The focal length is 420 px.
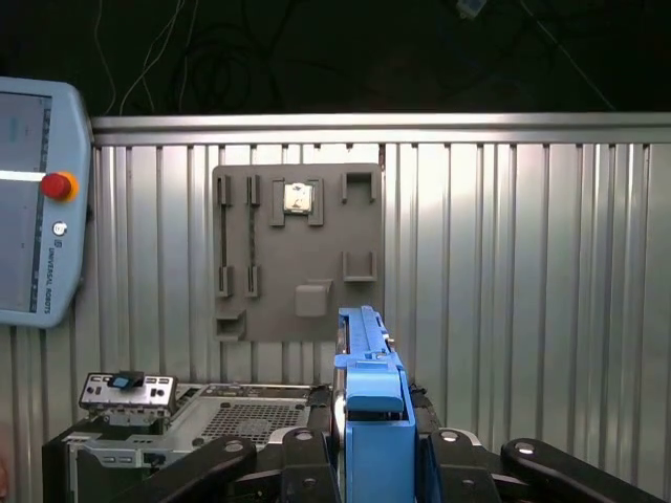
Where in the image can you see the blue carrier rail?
[369,393]

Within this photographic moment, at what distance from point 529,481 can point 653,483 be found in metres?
0.586

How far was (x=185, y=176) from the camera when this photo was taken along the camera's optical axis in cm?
51.8

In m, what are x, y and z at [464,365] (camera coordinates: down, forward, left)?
(0.135, 0.515, -0.162)

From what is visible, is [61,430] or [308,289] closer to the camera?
[308,289]

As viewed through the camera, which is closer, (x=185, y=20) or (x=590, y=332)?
(x=590, y=332)

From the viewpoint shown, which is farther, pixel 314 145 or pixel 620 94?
pixel 620 94

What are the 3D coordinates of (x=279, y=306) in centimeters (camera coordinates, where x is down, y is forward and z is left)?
(6.2, 51.4, 6.9)

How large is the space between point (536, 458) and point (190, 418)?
1.280 ft

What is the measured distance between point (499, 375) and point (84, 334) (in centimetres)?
53.3

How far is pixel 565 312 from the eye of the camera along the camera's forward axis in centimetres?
50.8

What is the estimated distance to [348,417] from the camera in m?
0.127

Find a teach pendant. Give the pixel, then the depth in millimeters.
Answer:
(31,210), 494 millimeters

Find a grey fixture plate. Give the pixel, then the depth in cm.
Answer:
(299, 253), 50.9 cm

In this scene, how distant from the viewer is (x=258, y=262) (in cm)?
51.1

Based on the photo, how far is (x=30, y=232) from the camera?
495 millimetres

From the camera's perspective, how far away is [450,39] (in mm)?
1308

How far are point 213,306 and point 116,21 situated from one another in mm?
1320

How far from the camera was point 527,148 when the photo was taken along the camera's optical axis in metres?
0.502

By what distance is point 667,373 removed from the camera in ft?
1.663
